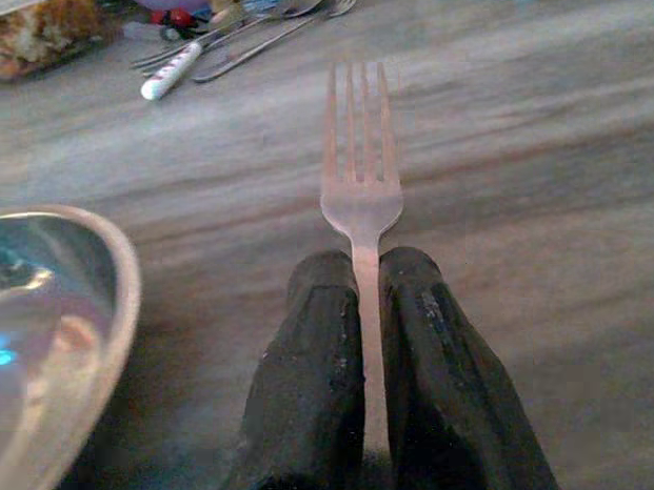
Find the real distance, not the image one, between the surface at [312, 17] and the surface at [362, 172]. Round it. roughly 10 in
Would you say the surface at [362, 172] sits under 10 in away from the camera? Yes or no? yes
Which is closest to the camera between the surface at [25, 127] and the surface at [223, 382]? The surface at [223, 382] sits closer.
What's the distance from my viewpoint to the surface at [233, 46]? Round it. Close to 13 in.
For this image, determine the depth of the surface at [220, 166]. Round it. About 8 in from the camera.
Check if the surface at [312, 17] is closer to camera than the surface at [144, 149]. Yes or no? no
